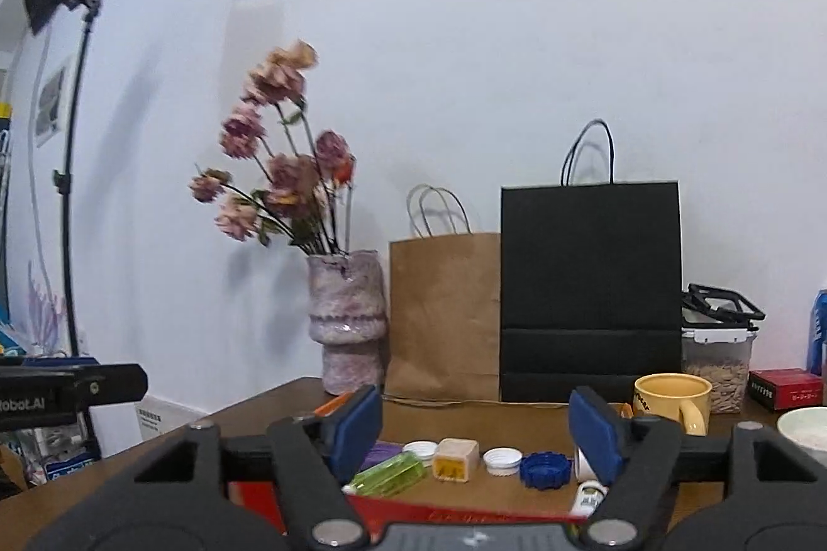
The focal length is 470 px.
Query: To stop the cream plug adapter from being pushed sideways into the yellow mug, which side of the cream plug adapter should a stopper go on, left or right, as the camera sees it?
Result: right
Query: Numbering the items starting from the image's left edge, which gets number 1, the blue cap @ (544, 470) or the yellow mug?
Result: the blue cap
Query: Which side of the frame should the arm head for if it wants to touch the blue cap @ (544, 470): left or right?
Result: right
